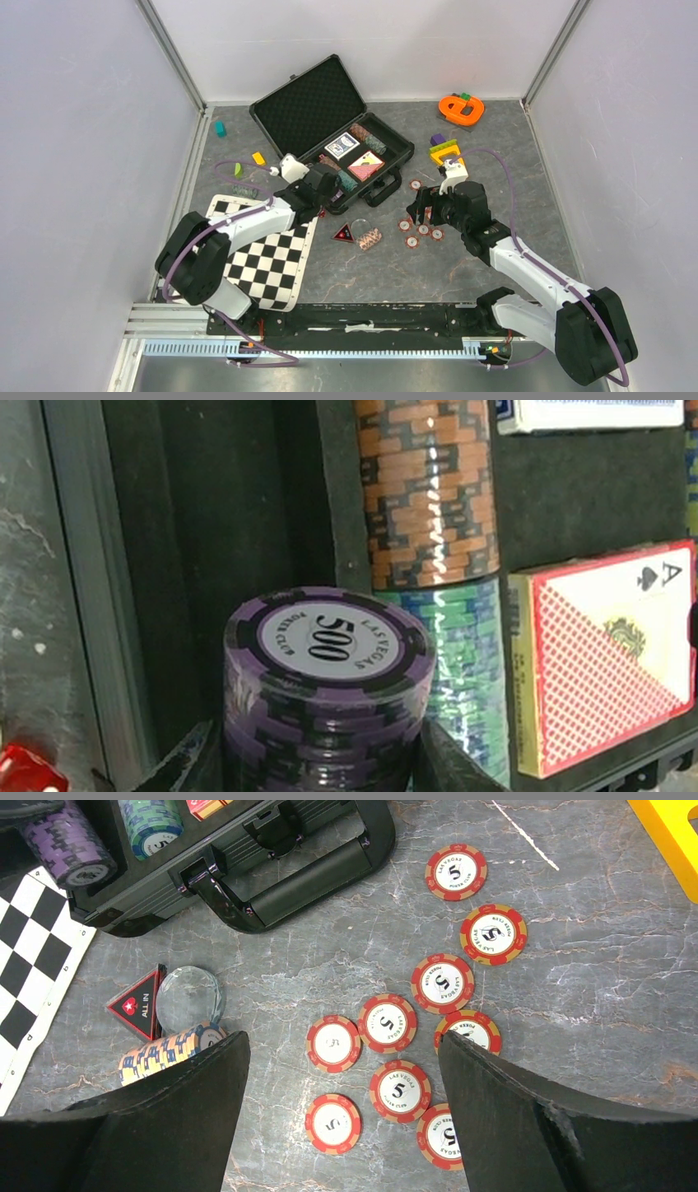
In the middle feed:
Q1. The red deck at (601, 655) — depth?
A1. 22.7 cm

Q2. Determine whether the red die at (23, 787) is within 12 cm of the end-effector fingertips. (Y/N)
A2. Y

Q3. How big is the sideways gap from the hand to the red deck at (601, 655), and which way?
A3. 9.2 cm to the right

